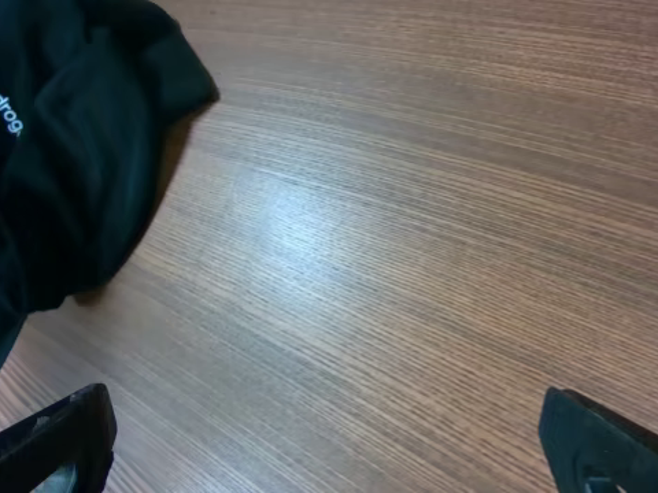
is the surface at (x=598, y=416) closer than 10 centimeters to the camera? yes
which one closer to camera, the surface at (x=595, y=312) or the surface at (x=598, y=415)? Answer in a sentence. Between the surface at (x=595, y=312) and the surface at (x=598, y=415), the one that comes first in depth is the surface at (x=598, y=415).
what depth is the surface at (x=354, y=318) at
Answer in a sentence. Judging by eye, the surface at (x=354, y=318) is 26.8 centimeters from the camera.
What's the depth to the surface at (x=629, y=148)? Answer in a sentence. Measured from the camera, the surface at (x=629, y=148) is 23.4 centimeters away.
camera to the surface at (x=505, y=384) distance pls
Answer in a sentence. Along the camera's viewing axis, the surface at (x=505, y=384) is 22.7 centimeters out.
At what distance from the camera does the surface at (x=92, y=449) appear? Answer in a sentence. From where the picture was taken, the surface at (x=92, y=449) is about 8.6 centimeters away.
